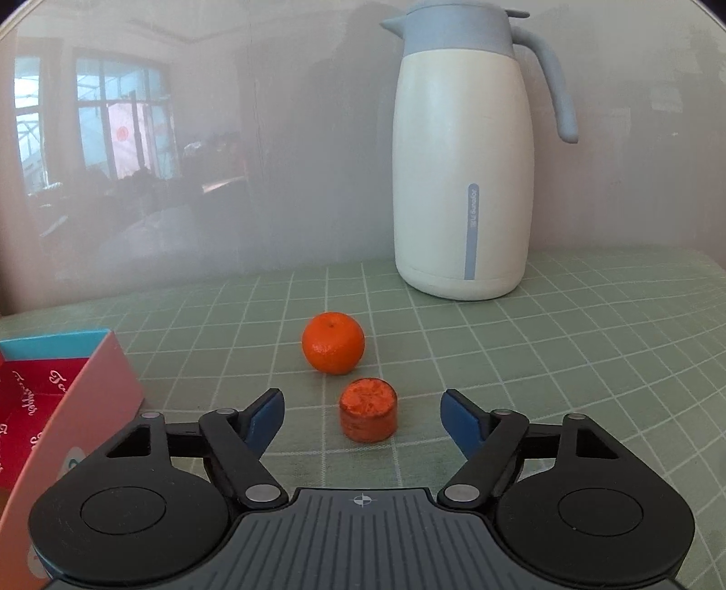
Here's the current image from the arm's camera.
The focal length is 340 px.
Operator: If you average the pixel positions of the cream thermos jug at (x=462, y=121) and the tangerine at (x=334, y=341), is the result to the right or left of the cream thermos jug at (x=462, y=121)?
Robot: Left
Operator: Scanning the photo from top to bottom, do you reach the cream thermos jug at (x=462, y=121) before the tangerine at (x=334, y=341)?
Robot: Yes
Operator: Wiping the photo from its right edge toward its left edge, which gets reached sooner, the cream thermos jug at (x=462, y=121) or the tangerine at (x=334, y=341)?
Robot: The cream thermos jug
Operator: If you stood in front of the camera looking at it, would the pink-walled box at (x=86, y=376) be on your left?
Robot: No
Operator: If a printer prints this photo starting from its bottom edge, which of the cream thermos jug at (x=462, y=121) or the tangerine at (x=334, y=341) gets printed first?
Robot: The tangerine
